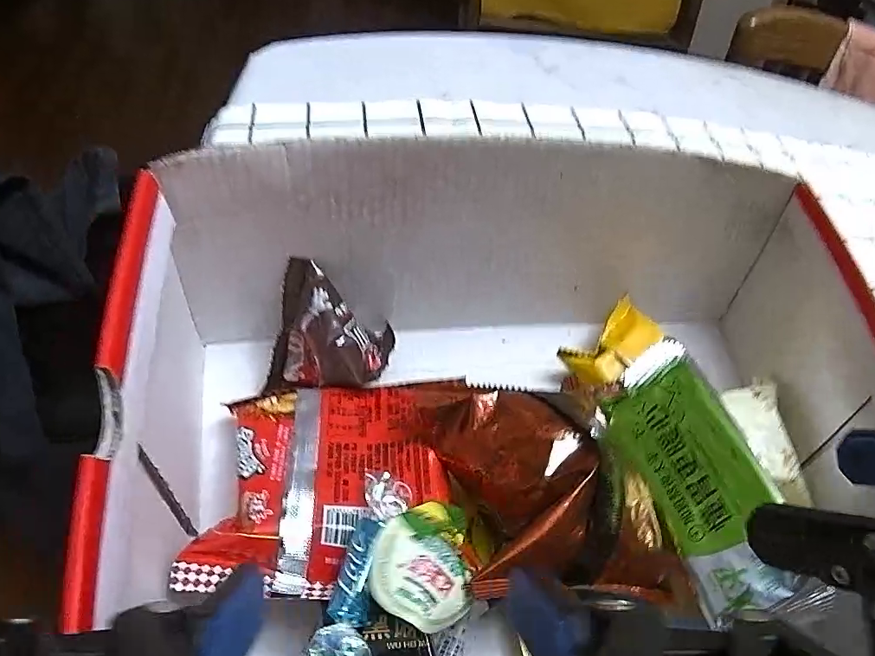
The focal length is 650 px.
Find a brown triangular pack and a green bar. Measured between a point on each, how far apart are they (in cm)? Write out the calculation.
Brown triangular pack: pixel (331, 345), depth ≈ 26.0 cm
Green bar: pixel (691, 466), depth ≈ 22.2 cm
Offset across the image ≈ 14.3 cm
Depth offset = 26.0 - 22.2 = 3.8 cm
Total distance = √(offset across the image² + depth offset²) = √(14.3² + 3.8²) = 14.8 cm
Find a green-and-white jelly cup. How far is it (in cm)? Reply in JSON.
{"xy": [421, 578], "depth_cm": 18.6}
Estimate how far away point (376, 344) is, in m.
0.277
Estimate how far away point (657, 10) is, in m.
1.591
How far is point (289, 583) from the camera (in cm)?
20.1
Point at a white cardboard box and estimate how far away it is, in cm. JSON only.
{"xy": [481, 234], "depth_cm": 26.1}
